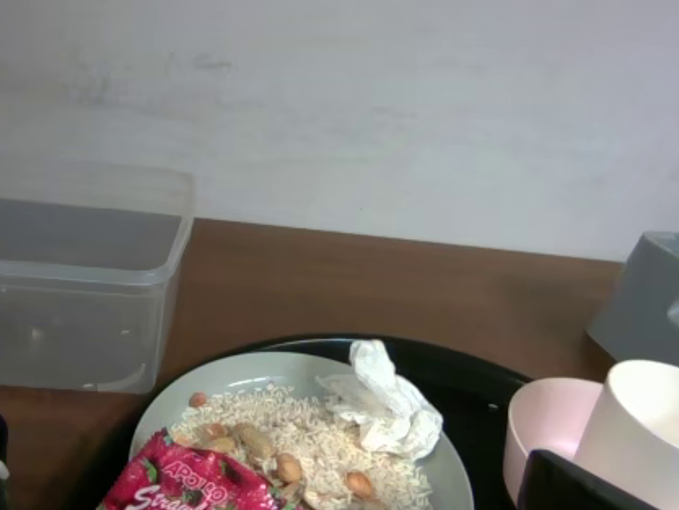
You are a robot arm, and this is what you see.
1. Relative to the fingertips, is the white plate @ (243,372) or the red wrapper nearer? Tell me briefly.
It's the red wrapper.
